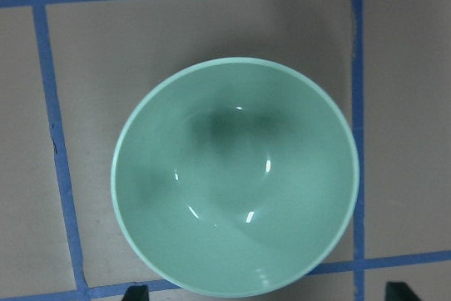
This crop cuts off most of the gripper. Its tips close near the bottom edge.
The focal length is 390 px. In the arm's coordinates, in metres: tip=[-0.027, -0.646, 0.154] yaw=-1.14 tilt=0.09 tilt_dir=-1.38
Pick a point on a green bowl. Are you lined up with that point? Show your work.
Green bowl: at (235, 167)
Going straight down, the gripper lands at: (235, 200)
Error right in the image ≈ 0.000 m
Error up in the image ≈ 0.027 m
Image right, in the arm's axes = (cos(yaw), sin(yaw)) = (cos(-1.14), sin(-1.14)) = (0.418, -0.909)
Image up, in the arm's axes = (-sin(yaw), cos(yaw)) = (0.909, 0.418)
Move = error right × image right + error up × image up = 0.000 × (0.418, -0.909) + 0.027 × (0.909, 0.418) = (0.025, 0.011) m
New position = tip + move = (-0.027, -0.646) + (0.025, 0.011) = (-0.002, -0.635) m
Length of the move = √(0.025² + 0.011²) = 0.027 m
Lined up (within 0.02 m)? 0.027 ≥ 0.02, so no
